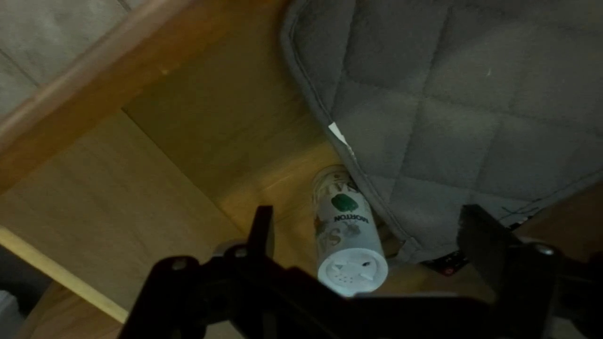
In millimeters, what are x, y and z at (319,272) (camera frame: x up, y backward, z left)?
(-56, -191, -9)

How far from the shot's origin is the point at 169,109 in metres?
0.231

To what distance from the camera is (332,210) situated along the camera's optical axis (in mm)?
215

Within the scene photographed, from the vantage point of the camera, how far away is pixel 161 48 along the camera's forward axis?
0.086 meters

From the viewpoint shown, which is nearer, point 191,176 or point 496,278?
point 496,278

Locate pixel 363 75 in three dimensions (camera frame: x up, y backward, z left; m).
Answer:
(0.056, -0.201, -0.035)

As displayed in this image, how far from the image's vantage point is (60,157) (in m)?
0.173

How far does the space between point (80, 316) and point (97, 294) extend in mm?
460

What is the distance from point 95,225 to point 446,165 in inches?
8.05

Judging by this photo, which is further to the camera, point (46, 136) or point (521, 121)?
point (521, 121)

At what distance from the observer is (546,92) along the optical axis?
20.2 cm

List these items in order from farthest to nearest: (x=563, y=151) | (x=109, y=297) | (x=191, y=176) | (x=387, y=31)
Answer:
(x=191, y=176)
(x=563, y=151)
(x=387, y=31)
(x=109, y=297)

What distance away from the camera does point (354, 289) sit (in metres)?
0.201

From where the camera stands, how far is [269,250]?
0.133 meters

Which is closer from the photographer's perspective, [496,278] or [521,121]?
[496,278]

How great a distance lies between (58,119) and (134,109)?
0.149m

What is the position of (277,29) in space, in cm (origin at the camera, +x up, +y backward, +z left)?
(8.1, -19.8, 1.4)

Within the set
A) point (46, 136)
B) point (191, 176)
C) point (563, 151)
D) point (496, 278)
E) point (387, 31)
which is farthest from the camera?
point (191, 176)

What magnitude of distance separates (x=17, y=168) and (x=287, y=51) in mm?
139

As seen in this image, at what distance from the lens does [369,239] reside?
194 millimetres

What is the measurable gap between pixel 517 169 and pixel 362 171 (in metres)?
0.098

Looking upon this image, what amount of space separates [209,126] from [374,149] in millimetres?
112

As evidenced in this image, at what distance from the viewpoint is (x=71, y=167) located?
0.177 meters
